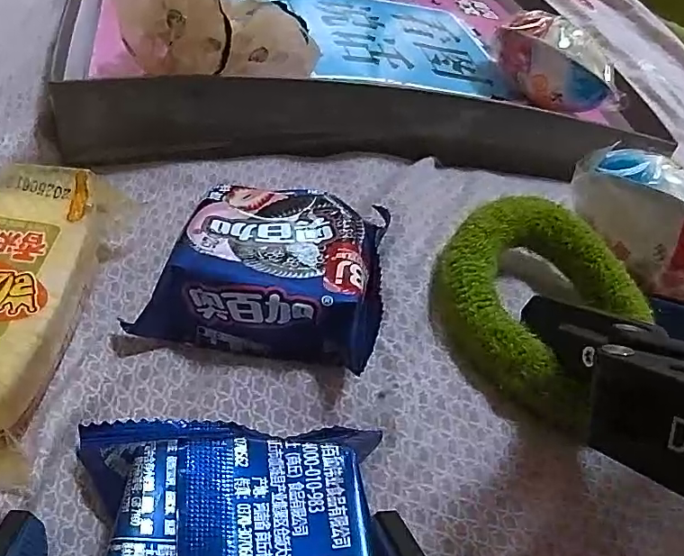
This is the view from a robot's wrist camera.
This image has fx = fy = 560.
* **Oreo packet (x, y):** (272, 289)
